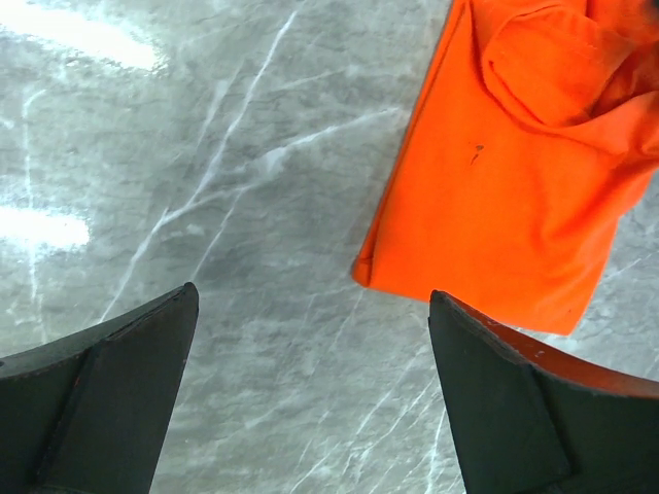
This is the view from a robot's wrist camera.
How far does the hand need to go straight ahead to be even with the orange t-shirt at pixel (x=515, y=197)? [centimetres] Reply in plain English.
The approach depth from the fingertips to the orange t-shirt at pixel (x=515, y=197) is about 11.9 cm.
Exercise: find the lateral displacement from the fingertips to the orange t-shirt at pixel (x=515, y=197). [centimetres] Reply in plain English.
The arm's lateral step to align the jaws with the orange t-shirt at pixel (x=515, y=197) is 13.0 cm to the right.
